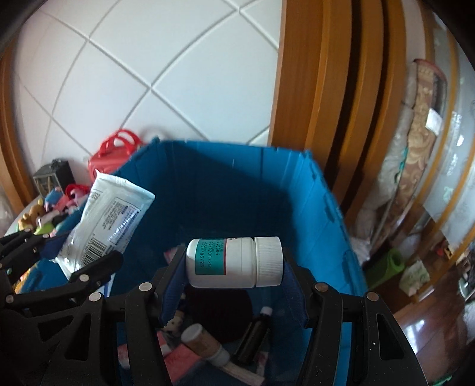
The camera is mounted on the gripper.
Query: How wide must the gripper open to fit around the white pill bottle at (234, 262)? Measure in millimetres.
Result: 31 millimetres
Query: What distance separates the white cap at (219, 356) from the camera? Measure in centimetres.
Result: 27.0 centimetres
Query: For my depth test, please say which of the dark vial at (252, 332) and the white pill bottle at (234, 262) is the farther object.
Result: The dark vial
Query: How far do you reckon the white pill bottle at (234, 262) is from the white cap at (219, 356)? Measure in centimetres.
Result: 32.2 centimetres
